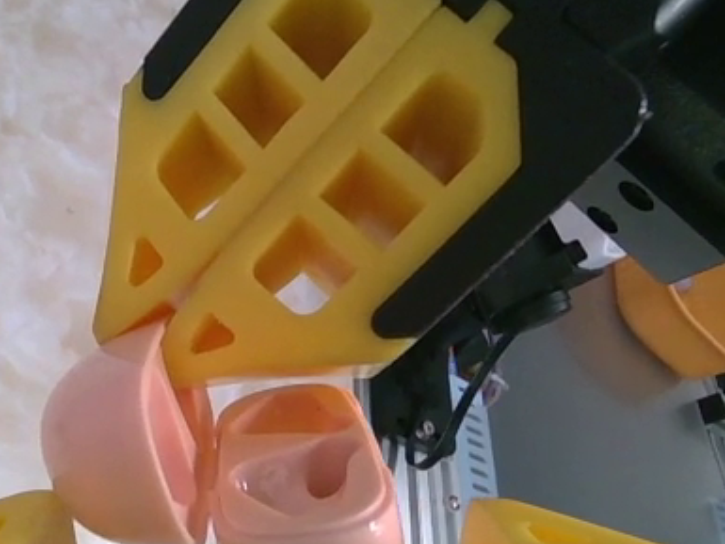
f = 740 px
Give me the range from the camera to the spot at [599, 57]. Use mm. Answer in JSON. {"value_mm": 84}
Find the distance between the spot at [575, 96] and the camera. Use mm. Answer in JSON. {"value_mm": 84}
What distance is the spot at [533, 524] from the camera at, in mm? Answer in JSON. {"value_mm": 85}
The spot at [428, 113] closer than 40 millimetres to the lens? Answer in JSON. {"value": false}
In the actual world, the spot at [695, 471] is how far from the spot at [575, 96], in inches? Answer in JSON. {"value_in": 31.0}
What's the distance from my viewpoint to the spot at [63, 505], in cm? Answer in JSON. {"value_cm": 8.5}
